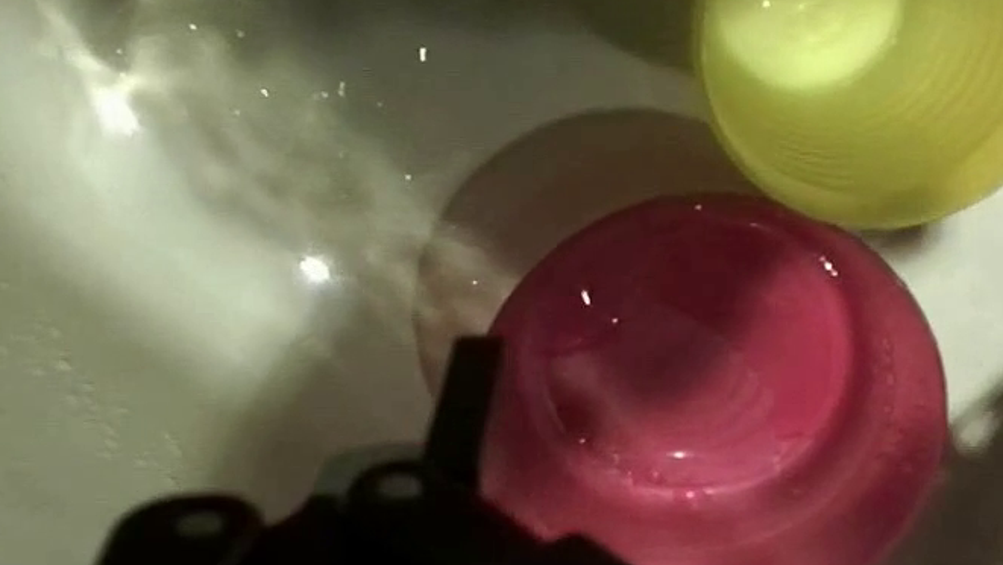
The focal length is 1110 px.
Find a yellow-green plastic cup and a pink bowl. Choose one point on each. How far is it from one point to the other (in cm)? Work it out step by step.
Yellow-green plastic cup: at (894, 14), depth: about 28.6 cm
Pink bowl: at (720, 401), depth: about 32.0 cm
Difference in the image plane: about 11.1 cm
Depth difference = 32.0 - 28.6 = 3.4 cm
Distance = sqrt(difference in the image plane^2 + depth difference^2) = sqrt(11.1^2 + 3.4^2) = 11.6 cm
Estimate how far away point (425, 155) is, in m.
0.304
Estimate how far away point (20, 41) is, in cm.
28.4
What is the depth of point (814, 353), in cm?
31.3
